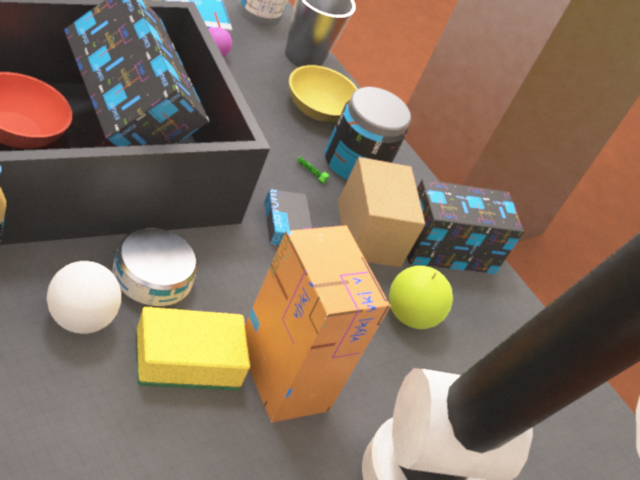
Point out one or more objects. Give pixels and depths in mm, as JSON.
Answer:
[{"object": "box", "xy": [312, 321], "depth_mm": 867}, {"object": "can", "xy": [155, 267], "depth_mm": 1000}]

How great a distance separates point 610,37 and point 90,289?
157.4 cm

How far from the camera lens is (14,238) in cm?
100.1

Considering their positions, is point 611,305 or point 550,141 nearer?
point 611,305

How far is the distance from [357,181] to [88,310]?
379 mm

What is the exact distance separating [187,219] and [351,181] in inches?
8.26

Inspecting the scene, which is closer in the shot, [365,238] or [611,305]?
[611,305]

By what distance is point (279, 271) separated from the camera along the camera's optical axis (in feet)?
3.003

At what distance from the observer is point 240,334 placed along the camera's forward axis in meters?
0.969

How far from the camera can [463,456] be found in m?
0.856

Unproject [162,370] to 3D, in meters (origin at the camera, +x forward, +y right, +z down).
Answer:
(0.926, -0.149, 0.123)

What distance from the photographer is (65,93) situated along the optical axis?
3.887 feet

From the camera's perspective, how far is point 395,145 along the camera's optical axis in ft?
3.967

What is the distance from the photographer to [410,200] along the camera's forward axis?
3.734 feet

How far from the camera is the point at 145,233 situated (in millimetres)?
1027

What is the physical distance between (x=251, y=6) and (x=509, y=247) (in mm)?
526

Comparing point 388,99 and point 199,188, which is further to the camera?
point 388,99

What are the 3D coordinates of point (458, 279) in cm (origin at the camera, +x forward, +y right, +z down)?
(118.9, 16.8, 4.8)
